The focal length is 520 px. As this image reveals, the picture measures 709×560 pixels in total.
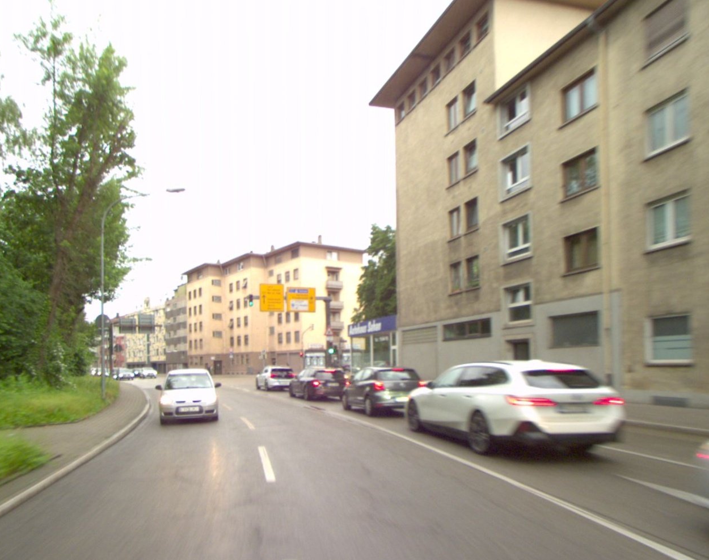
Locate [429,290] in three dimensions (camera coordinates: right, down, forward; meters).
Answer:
(3.98, 0.71, 29.84)

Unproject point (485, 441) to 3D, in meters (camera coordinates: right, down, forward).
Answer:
(2.00, 2.51, 8.02)

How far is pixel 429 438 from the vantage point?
10.9 metres

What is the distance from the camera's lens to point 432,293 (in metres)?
29.5

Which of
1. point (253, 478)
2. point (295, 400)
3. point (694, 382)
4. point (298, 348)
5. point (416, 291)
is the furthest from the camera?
point (298, 348)

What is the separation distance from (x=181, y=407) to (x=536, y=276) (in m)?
15.1

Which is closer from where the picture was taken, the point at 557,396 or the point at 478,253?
the point at 557,396

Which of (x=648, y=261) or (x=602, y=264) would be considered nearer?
(x=648, y=261)

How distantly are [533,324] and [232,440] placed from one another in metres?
14.7

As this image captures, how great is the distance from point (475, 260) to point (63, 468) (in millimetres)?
21735

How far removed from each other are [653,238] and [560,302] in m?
4.03

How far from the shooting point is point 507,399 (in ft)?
25.6

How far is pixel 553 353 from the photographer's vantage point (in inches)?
818

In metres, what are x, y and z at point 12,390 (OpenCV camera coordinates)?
(-10.86, 3.40, 14.82)

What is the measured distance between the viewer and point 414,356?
3112cm

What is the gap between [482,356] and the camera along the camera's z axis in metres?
24.9

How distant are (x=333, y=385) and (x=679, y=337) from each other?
11447 millimetres

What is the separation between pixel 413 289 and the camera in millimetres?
31686

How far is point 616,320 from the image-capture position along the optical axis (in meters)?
18.3

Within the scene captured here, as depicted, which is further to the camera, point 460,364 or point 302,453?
point 460,364

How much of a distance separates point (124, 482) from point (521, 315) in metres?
20.3

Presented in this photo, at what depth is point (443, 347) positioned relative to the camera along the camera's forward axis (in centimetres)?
2804

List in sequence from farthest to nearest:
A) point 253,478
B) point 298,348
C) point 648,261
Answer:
point 298,348 > point 648,261 > point 253,478
